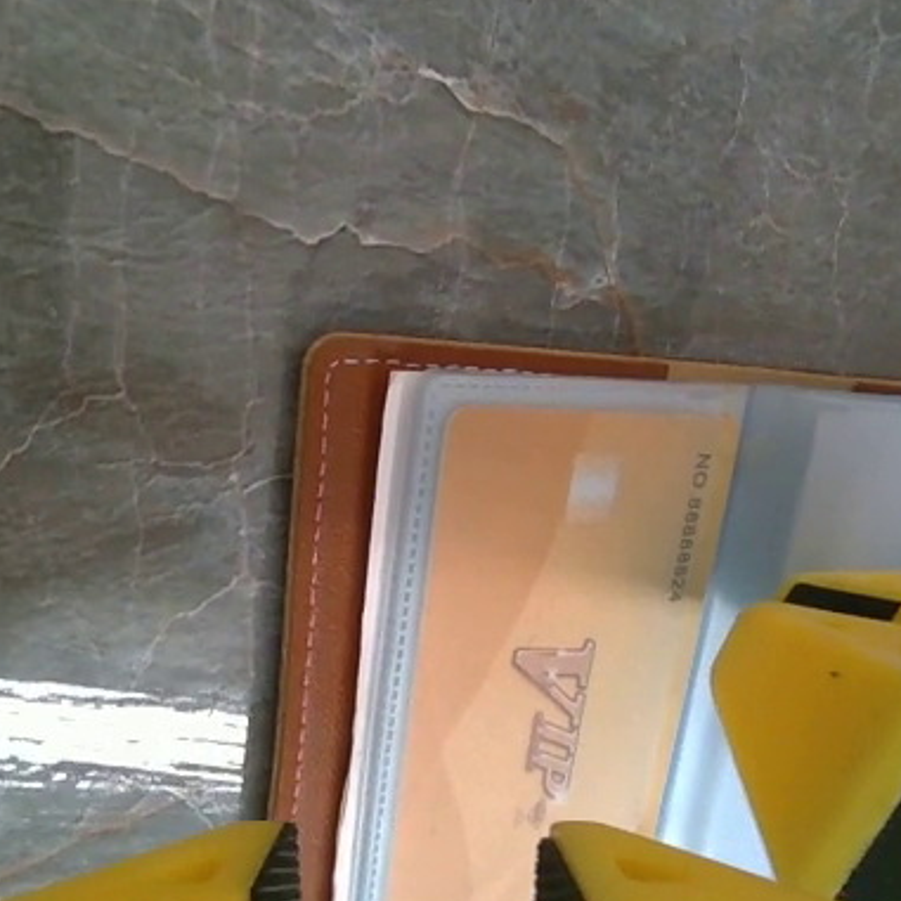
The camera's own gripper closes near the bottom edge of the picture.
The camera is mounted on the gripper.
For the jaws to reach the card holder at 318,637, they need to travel 14 mm to the left, 2 mm up and 39 mm forward.
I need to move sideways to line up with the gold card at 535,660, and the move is 18 mm to the right.
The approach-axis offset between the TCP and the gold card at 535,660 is 49 mm.
